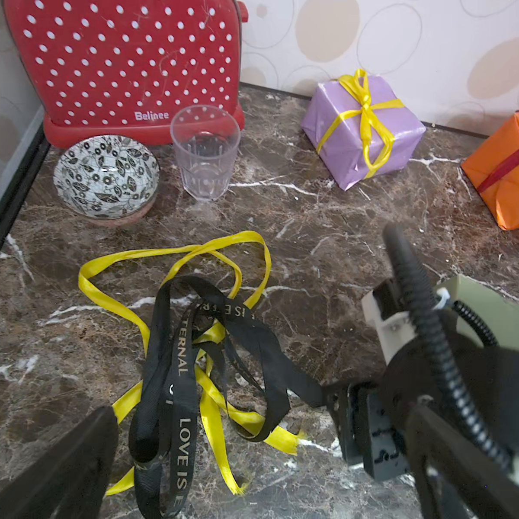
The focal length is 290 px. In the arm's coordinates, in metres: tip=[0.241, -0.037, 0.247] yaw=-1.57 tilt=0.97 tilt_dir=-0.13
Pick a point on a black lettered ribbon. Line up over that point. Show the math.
Black lettered ribbon: at (181, 360)
Where the gripper would land: (220, 424)
Error right in the image ≈ -0.044 m
Error up in the image ≈ 0.056 m
Image right, in the arm's axes = (cos(yaw), sin(yaw)) = (cos(-1.57), sin(-1.57)) = (0.001, -1.000)
Image up, in the arm's axes = (-sin(yaw), cos(yaw)) = (1.000, 0.001)
Move = error right × image right + error up × image up = -0.044 × (0.001, -1.000) + 0.056 × (1.000, 0.001) = (0.056, 0.044) m
New position = tip + move = (0.241, -0.037) + (0.056, 0.044) = (0.297, 0.007) m
Distance to move = √(0.056² + 0.044²) = 0.071 m
Lined up before the move (within 0.02 m)? 0.071 ≥ 0.02, so no
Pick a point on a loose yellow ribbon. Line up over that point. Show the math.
Loose yellow ribbon: at (95, 267)
Where the gripper would land: (220, 424)
Error right in the image ≈ -0.155 m
Error up in the image ≈ 0.153 m
Image right, in the arm's axes = (cos(yaw), sin(yaw)) = (cos(-1.57), sin(-1.57)) = (0.001, -1.000)
Image up, in the arm's axes = (-sin(yaw), cos(yaw)) = (1.000, 0.001)
Move = error right × image right + error up × image up = -0.155 × (0.001, -1.000) + 0.153 × (1.000, 0.001) = (0.153, 0.155) m
New position = tip + move = (0.241, -0.037) + (0.153, 0.155) = (0.394, 0.118) m
Distance to move = √(0.153² + 0.155²) = 0.218 m
Lined up before the move (within 0.02 m)? 0.218 ≥ 0.02, so no
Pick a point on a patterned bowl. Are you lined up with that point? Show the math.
Patterned bowl: at (105, 174)
Where the gripper would land: (220, 424)
Error right in the image ≈ -0.168 m
Error up in the image ≈ 0.274 m
Image right, in the arm's axes = (cos(yaw), sin(yaw)) = (cos(-1.57), sin(-1.57)) = (0.001, -1.000)
Image up, in the arm's axes = (-sin(yaw), cos(yaw)) = (1.000, 0.001)
Move = error right × image right + error up × image up = -0.168 × (0.001, -1.000) + 0.274 × (1.000, 0.001) = (0.274, 0.168) m
New position = tip + move = (0.241, -0.037) + (0.274, 0.168) = (0.515, 0.131) m
Distance to move = √(0.274² + 0.168²) = 0.321 m
Lined up (within 0.02 m)? 0.321 ≥ 0.02, so no
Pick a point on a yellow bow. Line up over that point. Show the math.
Yellow bow: at (365, 105)
Where the gripper would land: (220, 424)
Error right in the image ≈ 0.183 m
Error up in the image ≈ 0.384 m
Image right, in the arm's axes = (cos(yaw), sin(yaw)) = (cos(-1.57), sin(-1.57)) = (0.001, -1.000)
Image up, in the arm's axes = (-sin(yaw), cos(yaw)) = (1.000, 0.001)
Move = error right × image right + error up × image up = 0.183 × (0.001, -1.000) + 0.384 × (1.000, 0.001) = (0.384, -0.183) m
New position = tip + move = (0.241, -0.037) + (0.384, -0.183) = (0.625, -0.220) m
Distance to move = √(0.384² + (-0.183)²) = 0.425 m
Lined up before the move (within 0.02 m)? 0.425 ≥ 0.02, so no
